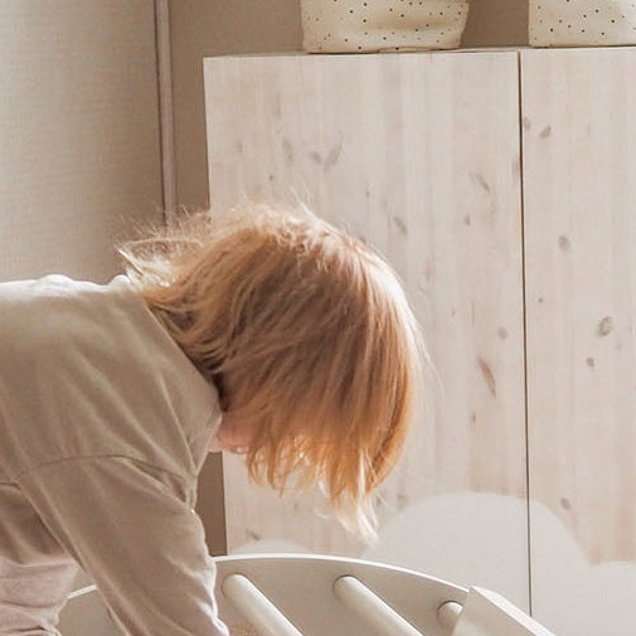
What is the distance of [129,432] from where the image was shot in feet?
4.80

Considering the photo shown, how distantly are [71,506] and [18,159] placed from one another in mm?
1515

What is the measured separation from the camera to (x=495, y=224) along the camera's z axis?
270cm

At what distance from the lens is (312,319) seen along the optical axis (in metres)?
1.53

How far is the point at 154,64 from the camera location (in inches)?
128

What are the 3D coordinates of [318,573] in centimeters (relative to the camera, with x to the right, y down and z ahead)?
(0, 29, 200)

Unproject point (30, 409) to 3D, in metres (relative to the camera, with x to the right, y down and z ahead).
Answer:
(-0.24, 0.08, 1.47)

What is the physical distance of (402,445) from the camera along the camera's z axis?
62.2 inches

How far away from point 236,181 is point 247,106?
0.39 ft

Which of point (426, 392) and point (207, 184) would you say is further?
point (207, 184)

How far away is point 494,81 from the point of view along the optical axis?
268 centimetres

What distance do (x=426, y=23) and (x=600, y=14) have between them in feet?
0.97

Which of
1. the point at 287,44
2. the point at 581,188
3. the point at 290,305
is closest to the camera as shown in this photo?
the point at 290,305

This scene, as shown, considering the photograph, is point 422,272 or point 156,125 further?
point 156,125

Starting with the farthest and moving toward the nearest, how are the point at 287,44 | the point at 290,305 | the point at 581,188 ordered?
the point at 287,44
the point at 581,188
the point at 290,305

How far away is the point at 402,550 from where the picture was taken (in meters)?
2.82

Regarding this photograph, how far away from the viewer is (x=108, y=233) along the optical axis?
124 inches

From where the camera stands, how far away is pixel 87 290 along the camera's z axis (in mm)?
1598

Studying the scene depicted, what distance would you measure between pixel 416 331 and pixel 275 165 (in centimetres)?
124

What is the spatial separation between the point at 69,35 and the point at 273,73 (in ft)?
1.40

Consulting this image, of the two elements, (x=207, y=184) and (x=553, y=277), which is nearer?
(x=553, y=277)

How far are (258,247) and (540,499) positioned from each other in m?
1.29

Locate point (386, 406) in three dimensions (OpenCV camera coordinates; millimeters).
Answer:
(59, 77, 1547)
